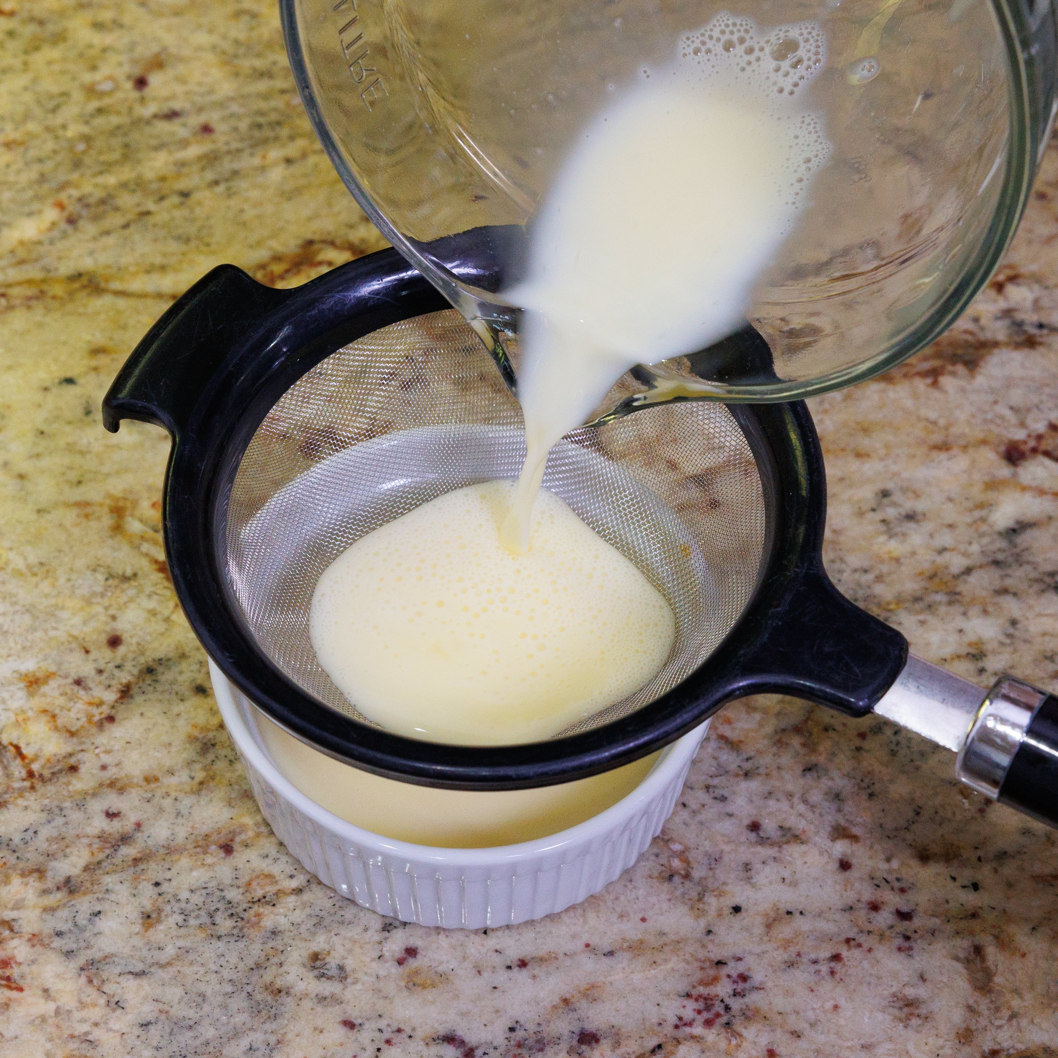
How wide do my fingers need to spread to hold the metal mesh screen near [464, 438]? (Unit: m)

Around 0.106 meters

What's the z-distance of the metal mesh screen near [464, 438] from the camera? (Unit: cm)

Around 40.2 centimeters

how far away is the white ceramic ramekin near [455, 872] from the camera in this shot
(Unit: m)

Around 0.325 meters

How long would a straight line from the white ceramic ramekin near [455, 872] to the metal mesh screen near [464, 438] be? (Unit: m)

Around 0.109 meters

